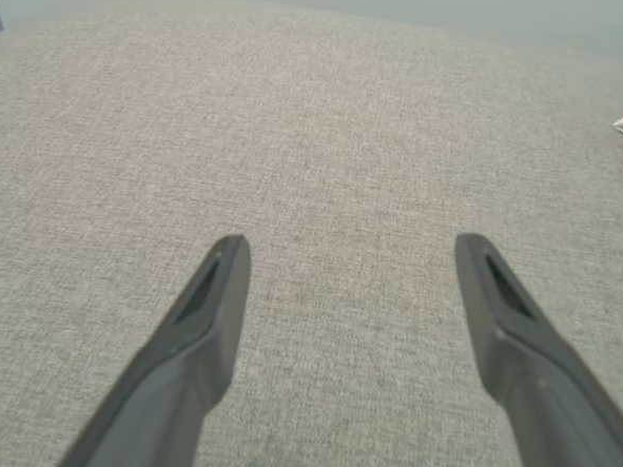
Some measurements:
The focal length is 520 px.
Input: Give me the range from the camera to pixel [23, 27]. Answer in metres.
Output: Roughly 0.376 metres
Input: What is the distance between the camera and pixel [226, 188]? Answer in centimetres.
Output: Roughly 23.3 centimetres
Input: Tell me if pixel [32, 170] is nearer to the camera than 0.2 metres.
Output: No
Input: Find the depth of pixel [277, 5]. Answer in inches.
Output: Roughly 16.7 inches
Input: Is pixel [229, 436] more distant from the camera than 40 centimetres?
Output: No
